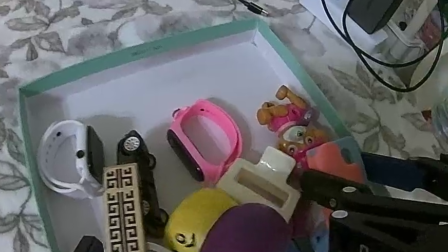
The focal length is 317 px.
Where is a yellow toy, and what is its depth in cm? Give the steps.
Pixel: (193, 218)
Edges: (172, 250), (219, 189)
Apparent size = sqrt((219 - 172)^2 + (250 - 189)^2) = 77 px
True size: about 4.5 cm
Distance from the camera = focal length * true size / apparent size = 317 * 4.5 / 77 = 18.5 cm
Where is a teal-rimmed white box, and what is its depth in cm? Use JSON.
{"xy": [137, 53], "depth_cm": 25.5}
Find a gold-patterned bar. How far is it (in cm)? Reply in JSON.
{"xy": [125, 233], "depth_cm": 15.9}
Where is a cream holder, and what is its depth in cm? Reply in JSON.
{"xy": [260, 187], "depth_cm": 20.1}
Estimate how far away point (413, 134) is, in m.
0.274
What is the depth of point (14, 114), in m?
0.244
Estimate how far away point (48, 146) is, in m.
0.218
